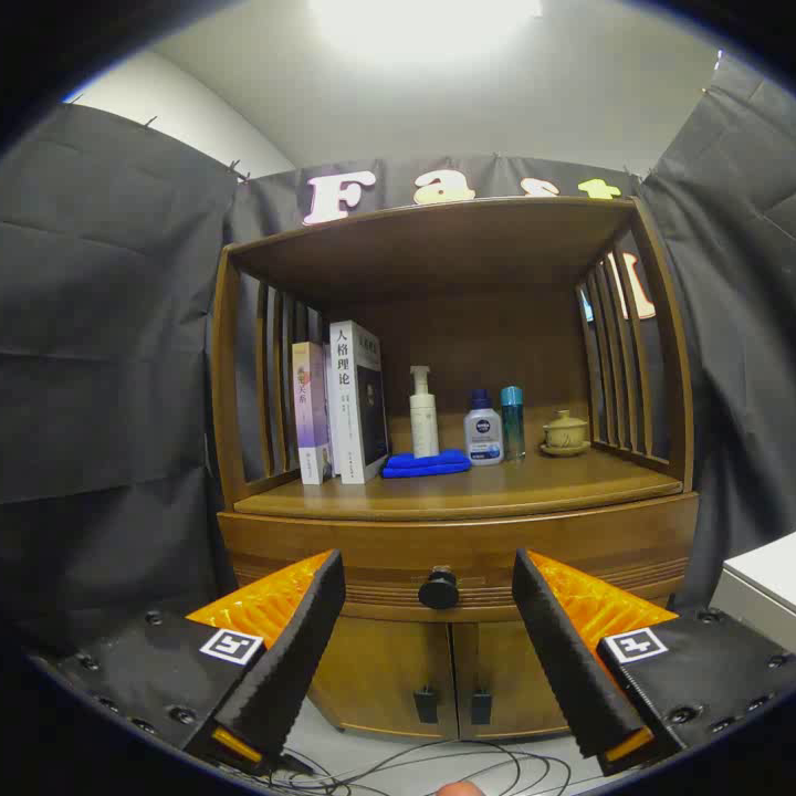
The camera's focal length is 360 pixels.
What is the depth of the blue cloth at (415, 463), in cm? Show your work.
Real size ≈ 12.8 cm
Endpoints: (383, 467), (468, 459)
Apparent size = sqrt((468 - 383)^2 + (467 - 459)^2) = 85 px
Depth = focal length * real size / apparent size = 360 * 12.8 / 85 = 54.2 cm
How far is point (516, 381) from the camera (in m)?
0.686
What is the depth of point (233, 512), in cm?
38.1
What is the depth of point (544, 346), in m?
0.680
